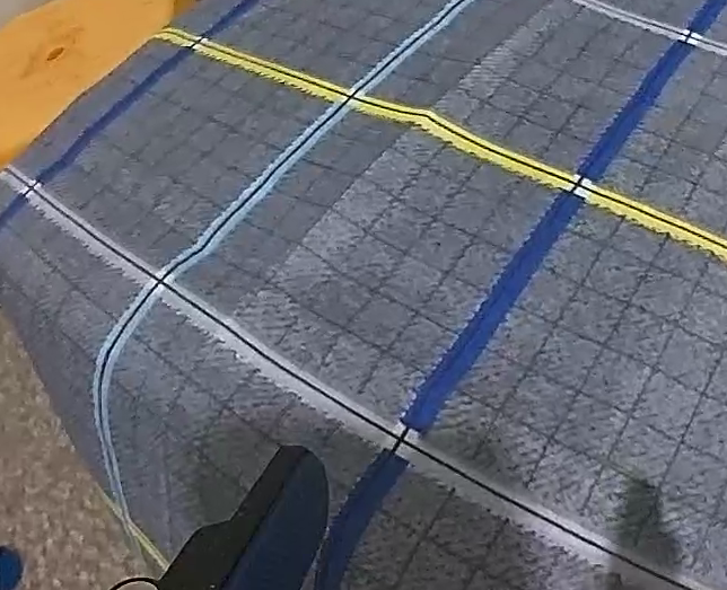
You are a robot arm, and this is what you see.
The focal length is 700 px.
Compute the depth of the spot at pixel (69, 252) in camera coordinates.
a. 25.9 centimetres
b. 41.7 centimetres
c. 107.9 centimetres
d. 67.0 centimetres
a.
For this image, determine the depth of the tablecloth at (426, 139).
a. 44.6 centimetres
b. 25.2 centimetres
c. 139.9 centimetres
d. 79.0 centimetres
b.
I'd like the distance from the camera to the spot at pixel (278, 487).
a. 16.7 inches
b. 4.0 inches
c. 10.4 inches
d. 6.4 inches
b.
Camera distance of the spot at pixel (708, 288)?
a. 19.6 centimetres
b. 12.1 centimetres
a.
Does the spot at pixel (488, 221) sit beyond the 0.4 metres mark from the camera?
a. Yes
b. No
b.
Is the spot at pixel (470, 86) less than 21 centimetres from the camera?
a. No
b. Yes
a.
